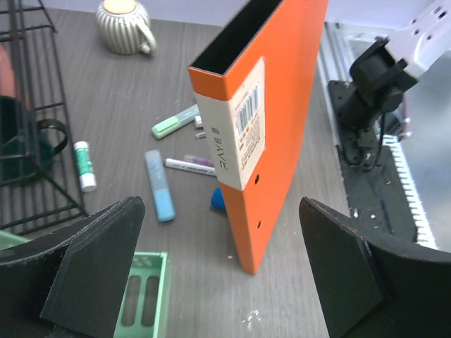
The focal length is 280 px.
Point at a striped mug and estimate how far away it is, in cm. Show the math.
Location: (122, 20)
Edge pixels: (99, 27), (149, 27)
Size in pixels = 149 − 99 = 50 px
Actual size ≈ 9.3 cm
Distance = focal length × actual size ÷ size in pixels = 280 × 9.3 ÷ 50 = 52.1 cm
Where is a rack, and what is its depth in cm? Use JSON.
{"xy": [43, 200], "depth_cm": 38.8}
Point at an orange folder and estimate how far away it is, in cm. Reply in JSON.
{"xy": [252, 75], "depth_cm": 14.9}
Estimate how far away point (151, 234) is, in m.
0.386
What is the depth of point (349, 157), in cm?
47.8
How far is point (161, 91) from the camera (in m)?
0.515
